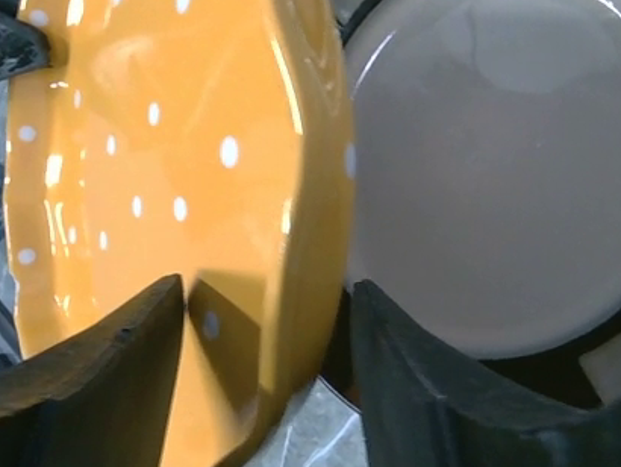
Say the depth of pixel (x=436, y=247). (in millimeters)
about 240 mm

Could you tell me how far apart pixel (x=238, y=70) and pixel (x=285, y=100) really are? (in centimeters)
about 3.8 cm

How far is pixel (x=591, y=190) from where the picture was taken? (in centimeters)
about 20.0 cm

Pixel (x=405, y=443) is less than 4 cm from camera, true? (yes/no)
no

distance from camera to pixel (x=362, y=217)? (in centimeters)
about 26.5 cm

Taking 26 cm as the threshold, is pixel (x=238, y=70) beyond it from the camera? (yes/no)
no

